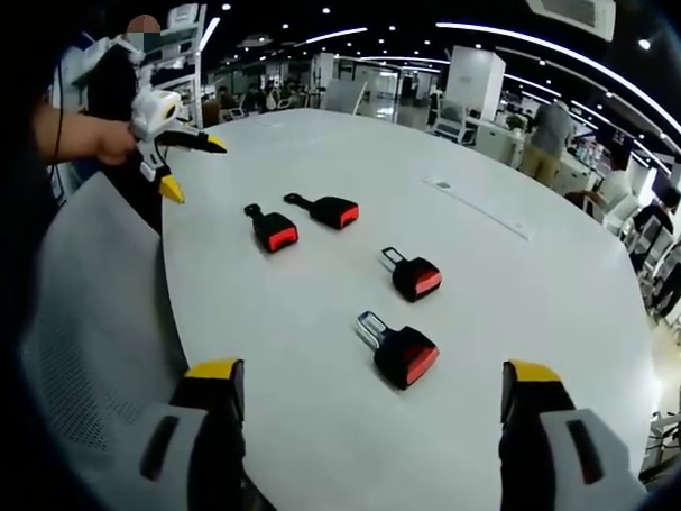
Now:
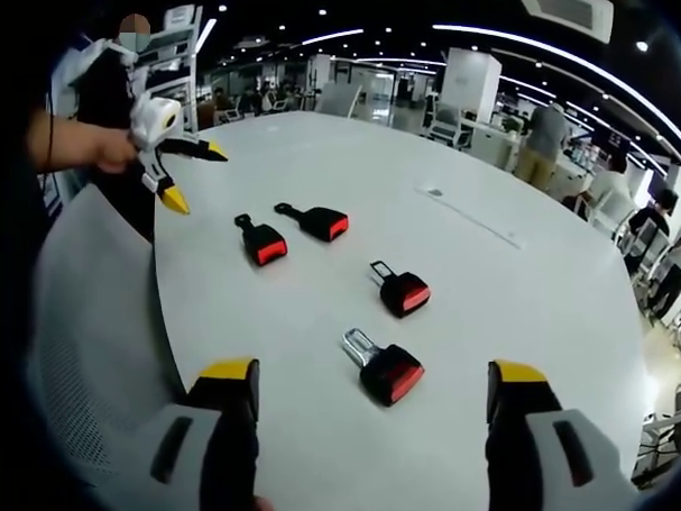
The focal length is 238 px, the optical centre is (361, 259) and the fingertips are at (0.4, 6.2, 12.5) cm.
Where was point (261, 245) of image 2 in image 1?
[273, 231]
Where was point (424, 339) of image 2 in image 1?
[437, 323]
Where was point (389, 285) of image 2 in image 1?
[401, 270]
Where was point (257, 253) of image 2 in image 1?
[268, 239]
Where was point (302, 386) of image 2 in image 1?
[314, 371]
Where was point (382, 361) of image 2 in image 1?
[396, 343]
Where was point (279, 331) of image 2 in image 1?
[290, 316]
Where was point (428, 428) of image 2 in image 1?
[443, 412]
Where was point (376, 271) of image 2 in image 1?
[387, 257]
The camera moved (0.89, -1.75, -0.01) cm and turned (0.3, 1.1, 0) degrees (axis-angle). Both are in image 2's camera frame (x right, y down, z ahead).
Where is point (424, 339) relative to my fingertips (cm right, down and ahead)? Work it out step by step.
In image 1: (437, 323)
Lens distortion: too large to triangulate
Depth by eye: about 25.5 cm
Right of the camera: about 7.2 cm
Down from the camera: about 9.1 cm
Offset = (right, down, depth) - fingertips = (7.2, 9.1, 25.5) - (0.4, 6.2, 12.5) = (6.8, 2.9, 13.0) cm
Is that point where the fingertips would close? no
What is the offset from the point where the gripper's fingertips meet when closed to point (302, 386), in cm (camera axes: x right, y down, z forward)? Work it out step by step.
In image 1: (314, 371)
Lens distortion: too large to triangulate
Depth by eye: about 20.1 cm
Right of the camera: about -5.7 cm
Down from the camera: about 12.2 cm
Offset = (right, down, depth) - fingertips = (-5.7, 12.2, 20.1) - (0.4, 6.2, 12.5) = (-6.1, 6.0, 7.6) cm
Is that point where the fingertips would close? no
